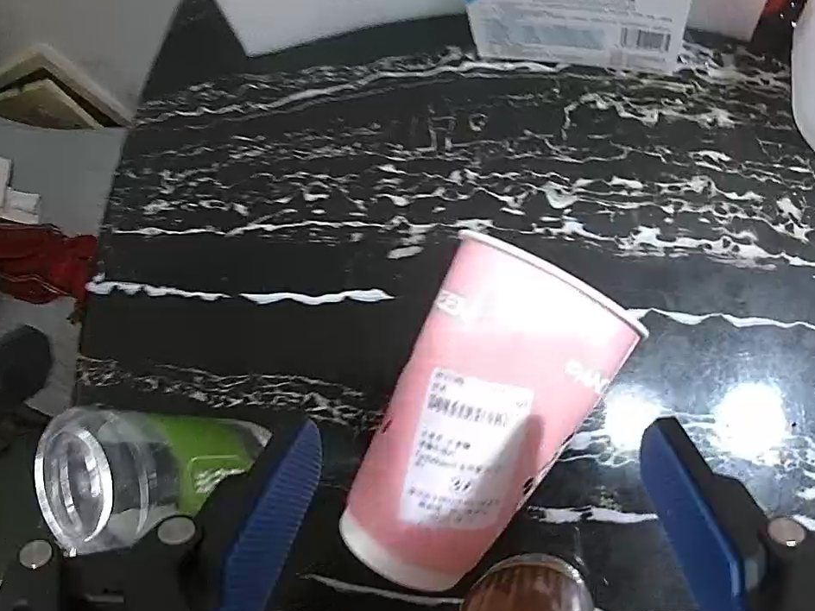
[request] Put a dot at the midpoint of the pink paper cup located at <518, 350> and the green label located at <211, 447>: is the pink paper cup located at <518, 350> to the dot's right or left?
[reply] right
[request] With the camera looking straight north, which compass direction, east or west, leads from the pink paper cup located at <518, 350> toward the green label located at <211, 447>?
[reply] west
